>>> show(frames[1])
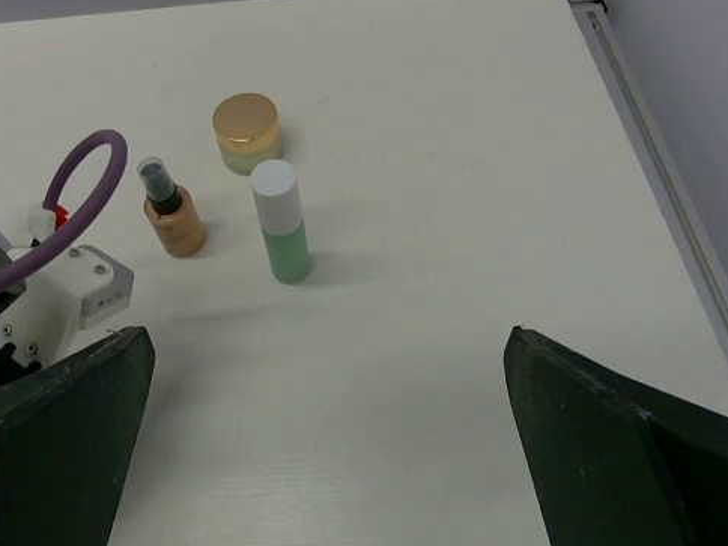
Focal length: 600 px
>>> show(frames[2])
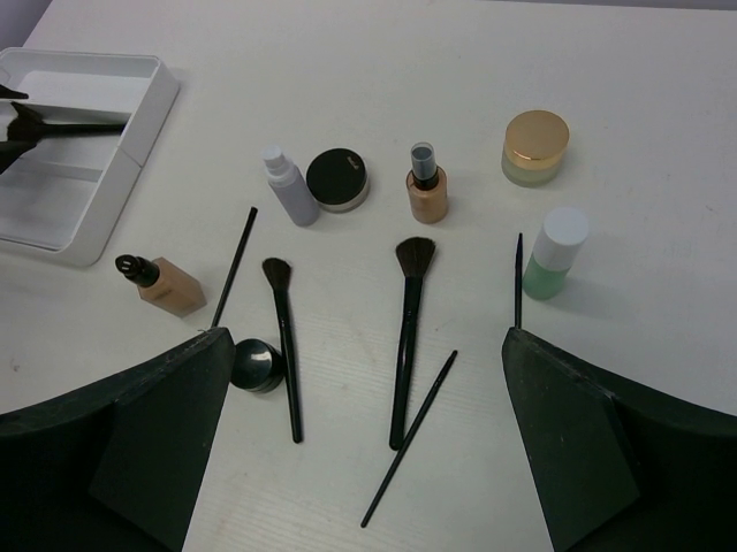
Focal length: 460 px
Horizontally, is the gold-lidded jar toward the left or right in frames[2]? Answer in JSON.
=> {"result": "right"}
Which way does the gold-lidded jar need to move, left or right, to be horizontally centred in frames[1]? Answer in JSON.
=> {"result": "right"}
